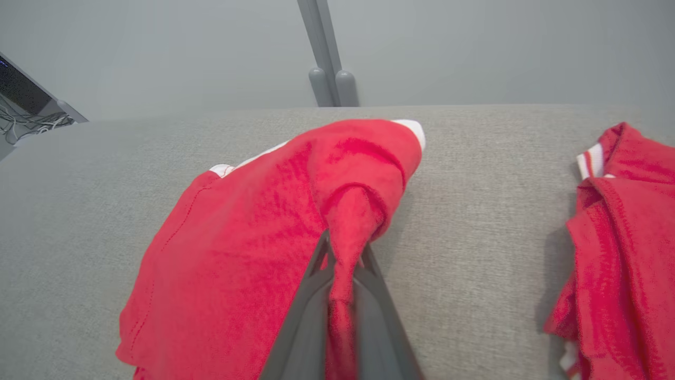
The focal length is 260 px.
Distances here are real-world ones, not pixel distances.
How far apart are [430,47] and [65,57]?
3.249ft

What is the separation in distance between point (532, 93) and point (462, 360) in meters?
0.54

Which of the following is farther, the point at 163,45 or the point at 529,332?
the point at 163,45

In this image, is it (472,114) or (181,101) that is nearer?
(472,114)

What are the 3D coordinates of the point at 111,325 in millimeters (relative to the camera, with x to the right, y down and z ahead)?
(-162, 82, 181)

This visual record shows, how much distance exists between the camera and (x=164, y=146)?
0.30m

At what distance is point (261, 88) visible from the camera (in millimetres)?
648

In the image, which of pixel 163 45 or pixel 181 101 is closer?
pixel 163 45

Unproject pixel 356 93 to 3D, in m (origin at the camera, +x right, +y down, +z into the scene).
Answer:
(0.042, -0.257, 0.564)

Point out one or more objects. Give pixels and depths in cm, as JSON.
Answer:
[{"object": "red garment", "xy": [622, 232], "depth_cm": 11.7}]

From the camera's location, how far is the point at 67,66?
0.73 m

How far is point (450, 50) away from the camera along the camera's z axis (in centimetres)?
44.7

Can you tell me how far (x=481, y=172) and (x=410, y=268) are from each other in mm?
95

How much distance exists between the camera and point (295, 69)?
22.89 inches

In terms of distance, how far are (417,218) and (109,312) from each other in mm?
235

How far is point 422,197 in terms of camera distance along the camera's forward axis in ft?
0.62

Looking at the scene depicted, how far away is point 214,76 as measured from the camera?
0.65m

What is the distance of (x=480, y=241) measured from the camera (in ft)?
0.53
